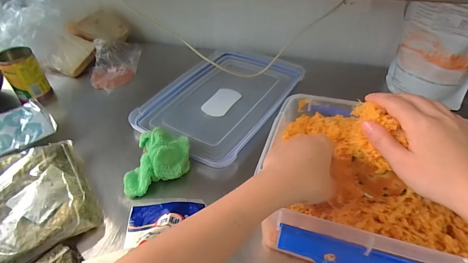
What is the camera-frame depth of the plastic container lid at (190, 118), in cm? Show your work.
Edge pixels: (128, 119), (304, 69)
Real span across the view ≈ 40.7 cm
Span in the image = √((304 - 128)² + (119 - 69)²) = 183 px
Focal length ≈ 300 px
Depth = focal length · real span / span in the image = 300 · 40.7 / 183 = 66.7 cm
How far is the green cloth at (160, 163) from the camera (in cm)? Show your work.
Edge pixels: (142, 132), (142, 196)
Real span across the view ≈ 10.6 cm
Span in the image = 196 - 132 = 64 px
Depth = focal length · real span / span in the image = 300 · 10.6 / 64 = 49.7 cm
